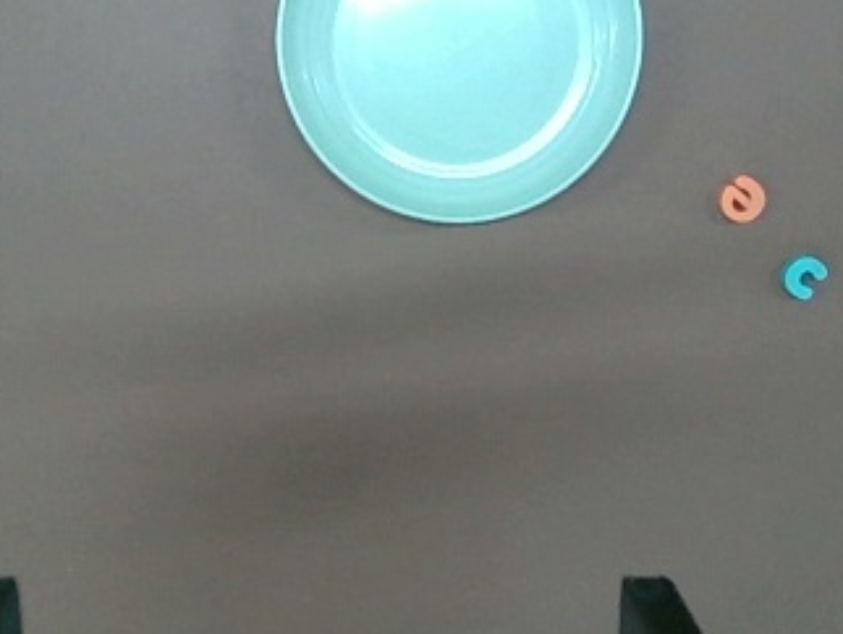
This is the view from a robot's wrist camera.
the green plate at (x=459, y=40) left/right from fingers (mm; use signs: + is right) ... 49
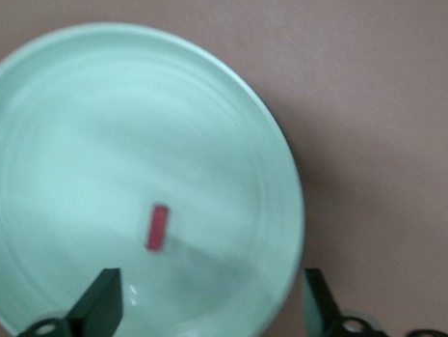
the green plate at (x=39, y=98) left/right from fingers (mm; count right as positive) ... -98
